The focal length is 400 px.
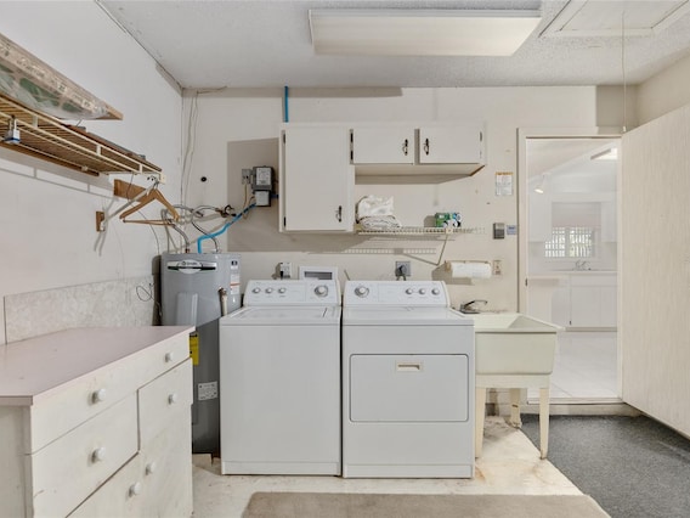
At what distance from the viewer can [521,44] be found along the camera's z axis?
2262 mm

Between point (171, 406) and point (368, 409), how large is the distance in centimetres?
100

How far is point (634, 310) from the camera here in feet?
9.22

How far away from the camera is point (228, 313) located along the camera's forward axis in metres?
2.45

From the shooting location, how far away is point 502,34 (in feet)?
6.92

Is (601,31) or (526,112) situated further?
(526,112)

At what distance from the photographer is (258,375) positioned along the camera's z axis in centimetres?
210

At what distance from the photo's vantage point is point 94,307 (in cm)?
184

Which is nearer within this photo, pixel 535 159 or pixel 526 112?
pixel 526 112

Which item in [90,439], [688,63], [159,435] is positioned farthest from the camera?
[688,63]

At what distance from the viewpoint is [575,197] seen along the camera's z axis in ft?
20.8

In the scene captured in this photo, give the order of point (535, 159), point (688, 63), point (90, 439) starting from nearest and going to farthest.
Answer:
point (90, 439), point (688, 63), point (535, 159)

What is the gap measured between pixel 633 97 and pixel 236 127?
2925 millimetres

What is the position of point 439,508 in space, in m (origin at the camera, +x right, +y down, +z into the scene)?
(0.43, 1.16, 1.87)

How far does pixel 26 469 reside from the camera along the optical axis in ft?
2.90

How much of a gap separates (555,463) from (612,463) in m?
0.32

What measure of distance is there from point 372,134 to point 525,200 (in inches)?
48.3

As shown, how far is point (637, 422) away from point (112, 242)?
354cm

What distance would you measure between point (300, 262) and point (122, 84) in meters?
1.51

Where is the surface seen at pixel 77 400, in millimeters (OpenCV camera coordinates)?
(-683, 361, 1013)

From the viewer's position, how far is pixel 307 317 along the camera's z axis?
2.13 metres

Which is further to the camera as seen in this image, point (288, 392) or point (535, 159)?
point (535, 159)

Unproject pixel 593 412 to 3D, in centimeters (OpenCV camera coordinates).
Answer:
(180, 111, 293)
